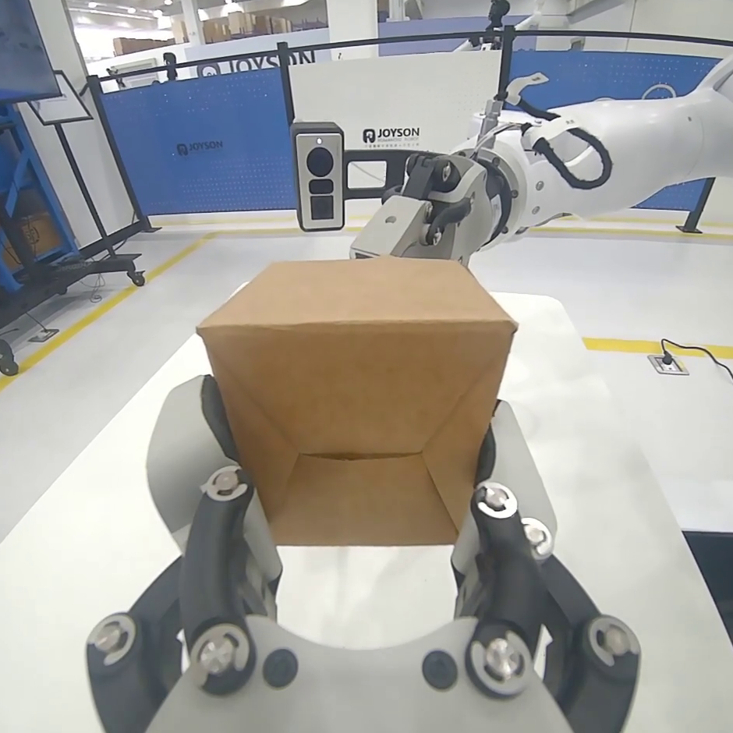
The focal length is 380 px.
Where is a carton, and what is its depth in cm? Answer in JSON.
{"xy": [355, 364], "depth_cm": 9.4}
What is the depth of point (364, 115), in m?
2.509
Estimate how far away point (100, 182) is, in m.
2.850
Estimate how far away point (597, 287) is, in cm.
200.8
